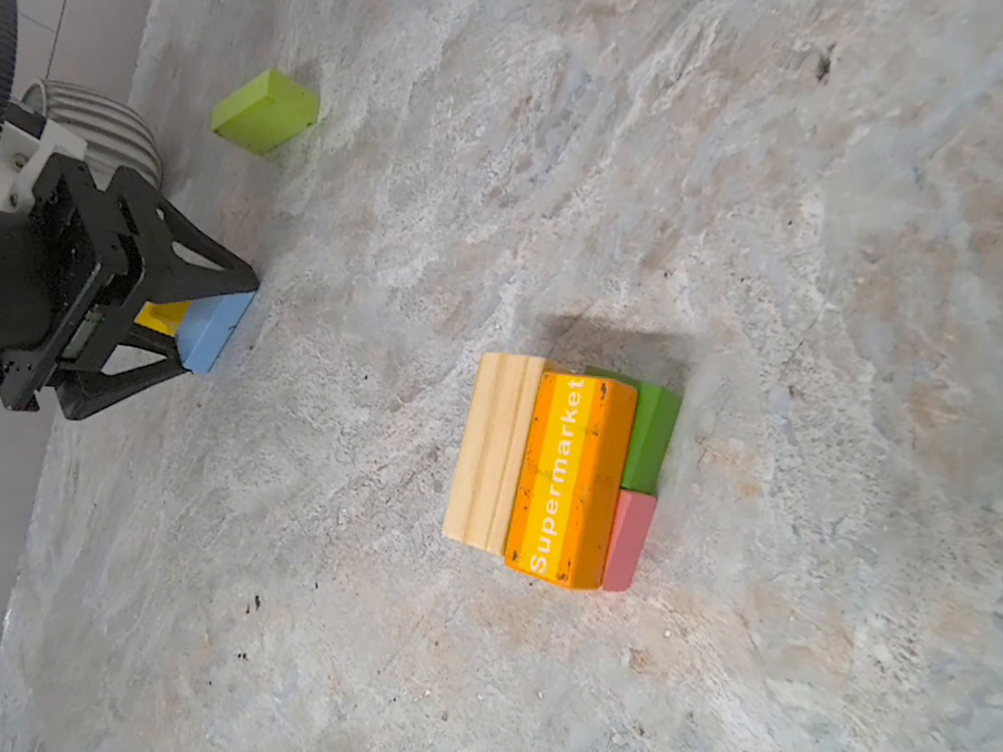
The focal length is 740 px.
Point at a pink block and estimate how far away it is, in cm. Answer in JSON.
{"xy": [631, 539], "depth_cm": 22.9}
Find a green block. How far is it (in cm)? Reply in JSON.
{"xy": [654, 434], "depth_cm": 22.7}
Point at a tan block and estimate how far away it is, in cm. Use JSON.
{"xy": [495, 450], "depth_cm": 24.1}
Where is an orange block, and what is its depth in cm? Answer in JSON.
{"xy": [570, 481], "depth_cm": 21.9}
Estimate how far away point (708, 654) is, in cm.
21.6
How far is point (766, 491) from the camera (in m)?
0.21
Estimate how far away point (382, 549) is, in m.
0.32
